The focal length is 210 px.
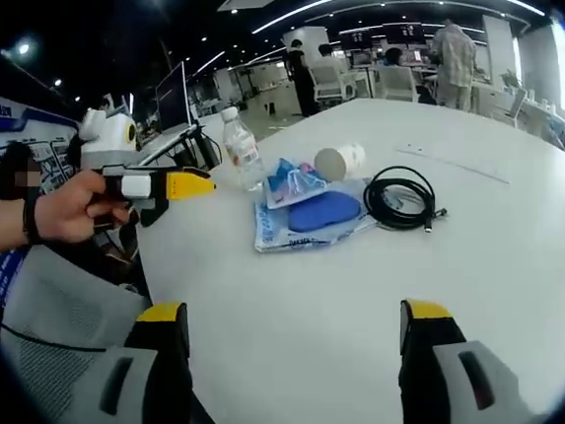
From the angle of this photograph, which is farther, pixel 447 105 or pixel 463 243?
pixel 447 105

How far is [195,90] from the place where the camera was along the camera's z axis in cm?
479.1

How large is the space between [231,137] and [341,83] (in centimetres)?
275.9

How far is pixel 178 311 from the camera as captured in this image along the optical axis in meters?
0.09

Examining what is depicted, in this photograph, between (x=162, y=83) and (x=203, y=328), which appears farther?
(x=162, y=83)

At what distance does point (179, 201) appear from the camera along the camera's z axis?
20.00 inches

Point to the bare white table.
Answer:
[487,241]

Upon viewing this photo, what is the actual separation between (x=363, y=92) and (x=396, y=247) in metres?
3.65

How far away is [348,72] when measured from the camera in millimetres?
2564

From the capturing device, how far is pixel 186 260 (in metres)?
0.31

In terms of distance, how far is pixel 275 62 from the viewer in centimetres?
440.0

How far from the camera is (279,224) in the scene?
0.31m

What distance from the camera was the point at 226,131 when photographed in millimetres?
364

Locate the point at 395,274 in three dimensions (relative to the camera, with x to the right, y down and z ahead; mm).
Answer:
(124, 69, 198)

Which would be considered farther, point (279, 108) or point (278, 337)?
point (279, 108)

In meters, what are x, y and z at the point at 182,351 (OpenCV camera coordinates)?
(-0.044, 0.060, 0.068)

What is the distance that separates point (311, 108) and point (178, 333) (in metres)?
3.75

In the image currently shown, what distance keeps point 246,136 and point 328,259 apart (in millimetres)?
266
